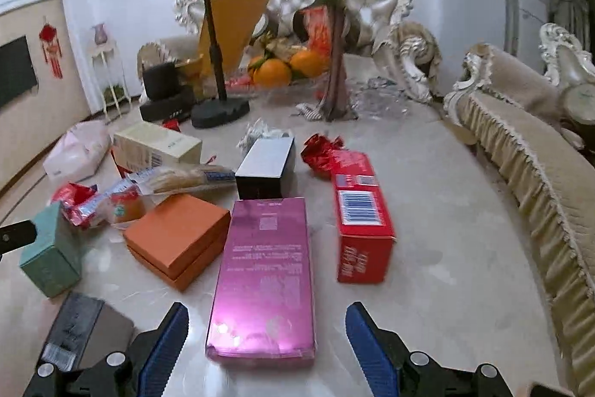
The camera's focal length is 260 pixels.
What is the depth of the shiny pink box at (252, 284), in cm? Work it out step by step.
True size ≈ 5.6 cm
Edge pixels: (215, 286), (312, 282)
Apparent size = √((312 - 215)² + (286 - 282)²) = 97 px
Distance from the camera = focal length · true size / apparent size = 260 · 5.6 / 97 = 15.0 cm
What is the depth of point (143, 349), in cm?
7.8
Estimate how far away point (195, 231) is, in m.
0.186
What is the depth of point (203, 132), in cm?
40.0
